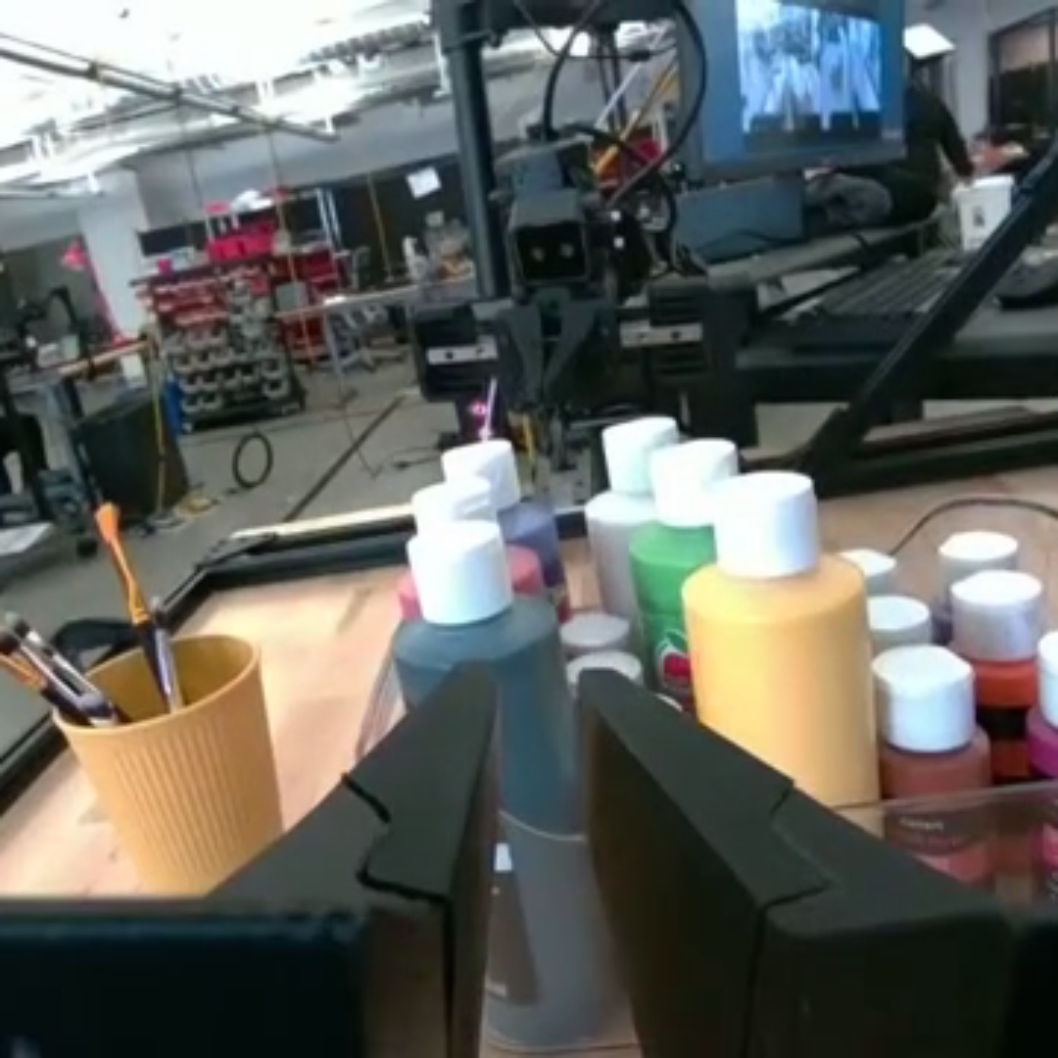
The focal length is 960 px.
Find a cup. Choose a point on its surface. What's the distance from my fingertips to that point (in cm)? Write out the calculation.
Where the fingertips would meet: at (537, 704), depth ≈ 11.0 cm
Cup: at (183, 768), depth ≈ 37.2 cm
Ahead = object depth - fingertip depth = 37.2 - 11.0 = 26.2 cm
Right of the fingertips ≈ -11.4 cm
Down from the fingertips ≈ 7.1 cm
Straight-line distance = sqrt(ahead^2 + right^2 + down^2) = sqrt(26.2^2 + (-11.4)^2 + 7.1^2) = 29.4 cm
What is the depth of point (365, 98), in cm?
436.1
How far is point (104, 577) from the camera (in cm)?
298.4
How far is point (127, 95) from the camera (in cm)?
426.3
